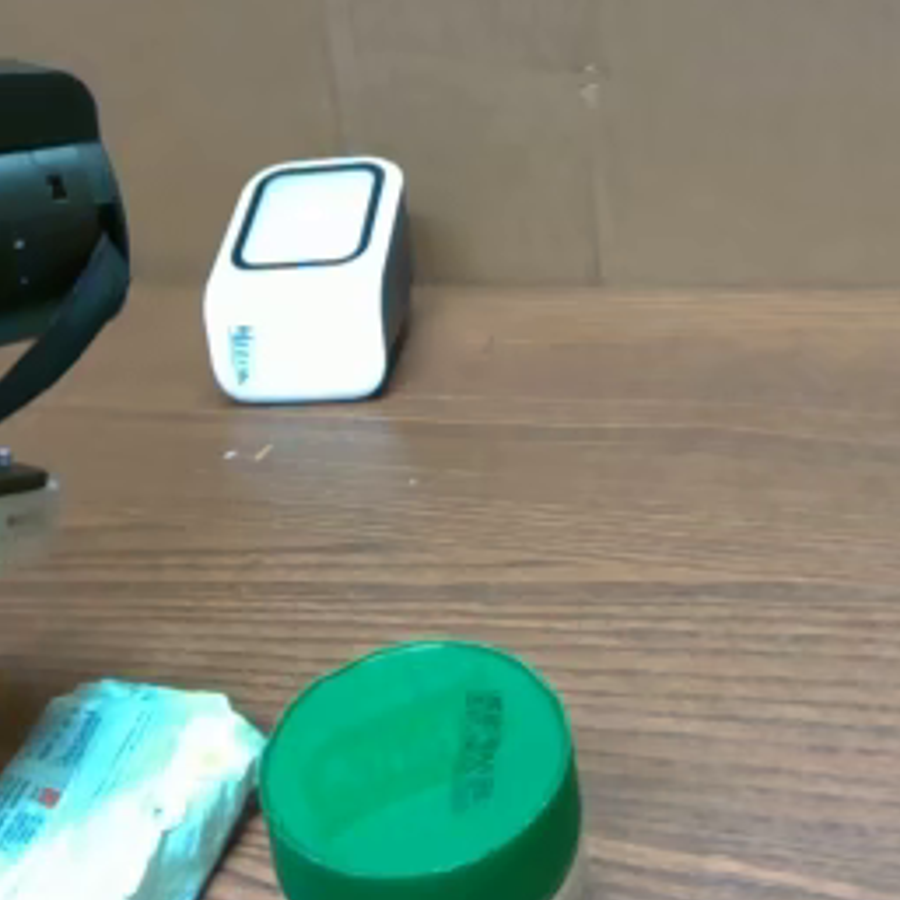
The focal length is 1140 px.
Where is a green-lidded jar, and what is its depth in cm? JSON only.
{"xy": [421, 796], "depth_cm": 22.4}
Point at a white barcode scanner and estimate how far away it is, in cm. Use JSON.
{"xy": [306, 306], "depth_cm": 54.2}
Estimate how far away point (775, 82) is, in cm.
57.3
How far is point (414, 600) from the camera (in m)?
0.413
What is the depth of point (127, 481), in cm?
51.7
